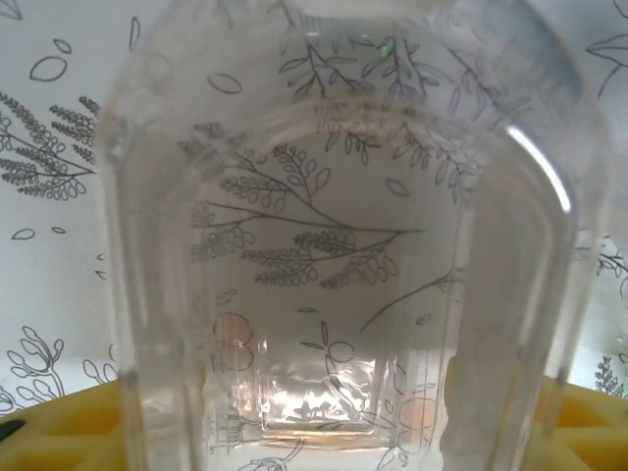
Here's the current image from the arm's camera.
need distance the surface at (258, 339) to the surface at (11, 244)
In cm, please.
6.7 centimetres
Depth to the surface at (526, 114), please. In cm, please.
8.8 centimetres
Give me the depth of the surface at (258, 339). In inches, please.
4.0 inches
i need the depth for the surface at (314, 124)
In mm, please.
88 millimetres
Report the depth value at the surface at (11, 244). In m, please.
0.095 metres
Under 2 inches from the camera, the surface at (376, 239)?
no
